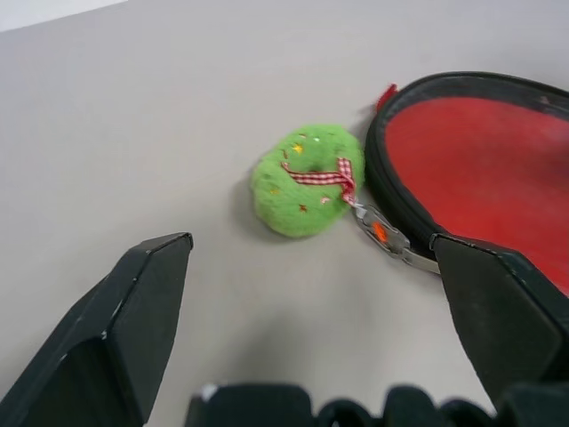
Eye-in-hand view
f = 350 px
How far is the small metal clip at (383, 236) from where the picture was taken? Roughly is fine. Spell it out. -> Eighteen centimetres
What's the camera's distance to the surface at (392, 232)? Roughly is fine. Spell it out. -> Seventeen centimetres
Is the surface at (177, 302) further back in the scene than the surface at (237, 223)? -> No
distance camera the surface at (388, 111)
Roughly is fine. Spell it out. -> Twenty-two centimetres
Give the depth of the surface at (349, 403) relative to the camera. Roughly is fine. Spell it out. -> Six centimetres
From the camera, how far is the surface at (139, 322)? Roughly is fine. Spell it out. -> Seven centimetres
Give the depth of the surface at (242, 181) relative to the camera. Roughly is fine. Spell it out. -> Twenty centimetres
